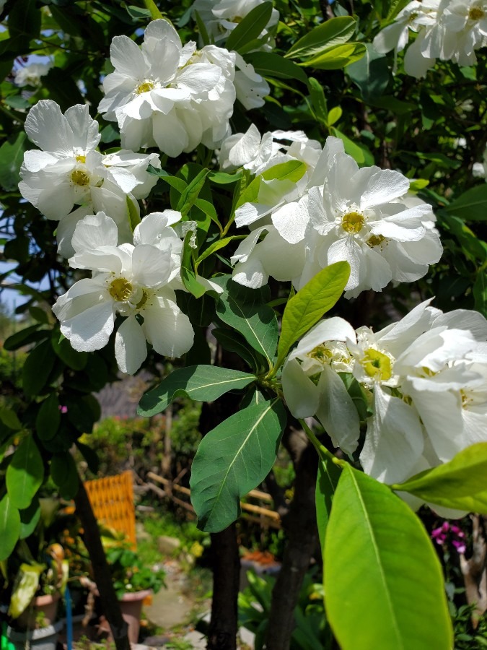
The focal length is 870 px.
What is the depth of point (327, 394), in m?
0.377
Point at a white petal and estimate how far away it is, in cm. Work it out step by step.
Pixel: (391, 439)
Edges: (390, 482), (392, 396)
Size in the image = sqrt((392 - 390)^2 + (482 - 396)^2) = 86 px
Physical size: about 3.4 cm
Depth = focal length * physical size / size in the image = 870 * 3.4 / 86 = 34.4 cm
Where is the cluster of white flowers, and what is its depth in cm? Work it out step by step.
Pixel: (330, 218)
Edges: (245, 203), (440, 246)
Size in the image = sqrt((440 - 245)^2 + (246 - 203)^2) = 200 px
Physical size: about 9.4 cm
Depth = focal length * physical size / size in the image = 870 * 9.4 / 200 = 40.9 cm
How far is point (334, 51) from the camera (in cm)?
55.4
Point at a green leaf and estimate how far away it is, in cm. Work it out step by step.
Pixel: (234, 463)
Edges: (198, 525), (275, 399)
Size in the image = sqrt((275 - 198)^2 + (525 - 399)^2) = 148 px
Physical size: about 6.4 cm
Depth = focal length * physical size / size in the image = 870 * 6.4 / 148 = 37.6 cm
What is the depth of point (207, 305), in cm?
44.7
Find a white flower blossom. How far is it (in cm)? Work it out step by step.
Pixel: (126, 289)
Edges: (109, 217), (130, 373)
Size in the image = sqrt((130 - 109)^2 + (373 - 217)^2) = 157 px
Physical size: about 7.1 cm
Depth = focal length * physical size / size in the image = 870 * 7.1 / 157 = 39.3 cm
